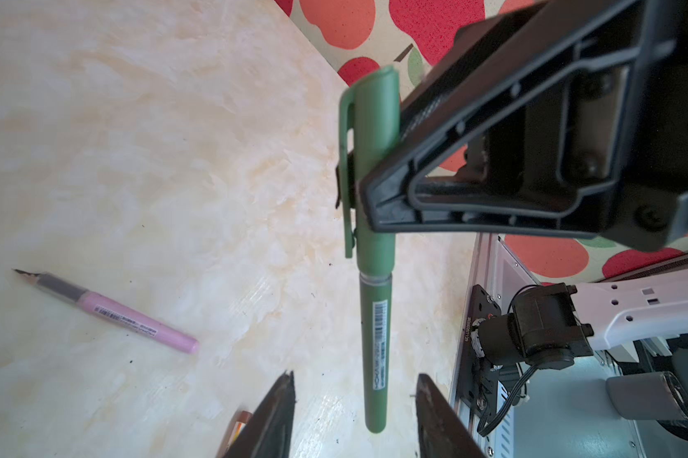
Quick one: lateral offset from the jaws to the lilac-pink pen @ 92,301? Measure in mm. No need to be exact. Number only. Positive means right. -181
Is the gripper going to be short of the lilac-pink pen @ 92,301 even after moving 200 mm in the direction it points? (Y/N) N
How far is the fingertip position from the green pen @ 370,99? Measure in mm. No need to be exact. Number only. 85
